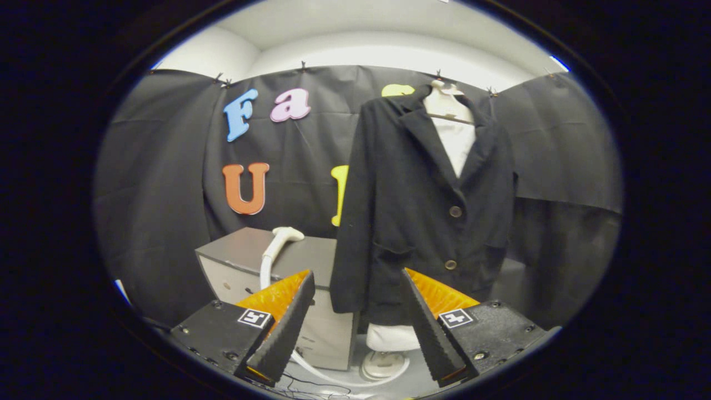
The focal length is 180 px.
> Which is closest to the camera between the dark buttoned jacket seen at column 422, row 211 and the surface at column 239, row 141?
Between the dark buttoned jacket seen at column 422, row 211 and the surface at column 239, row 141, the one closer to the camera is the dark buttoned jacket seen at column 422, row 211.
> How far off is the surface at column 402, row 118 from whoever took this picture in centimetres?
Judging by eye, the surface at column 402, row 118 is 31.9 cm from the camera.
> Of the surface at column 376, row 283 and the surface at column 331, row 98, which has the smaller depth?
Of the surface at column 331, row 98 and the surface at column 376, row 283, the one nearer the lens is the surface at column 376, row 283.
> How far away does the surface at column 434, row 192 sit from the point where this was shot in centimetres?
The picture puts the surface at column 434, row 192 at a depth of 32.4 cm.
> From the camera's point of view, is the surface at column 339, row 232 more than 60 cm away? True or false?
False
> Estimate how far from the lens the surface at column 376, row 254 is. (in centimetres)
In camera coordinates, the surface at column 376, row 254 has a depth of 33.7 cm.
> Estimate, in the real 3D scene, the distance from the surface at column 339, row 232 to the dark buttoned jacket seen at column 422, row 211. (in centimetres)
A straight line from the surface at column 339, row 232 to the dark buttoned jacket seen at column 422, row 211 would be 16.4 cm long.
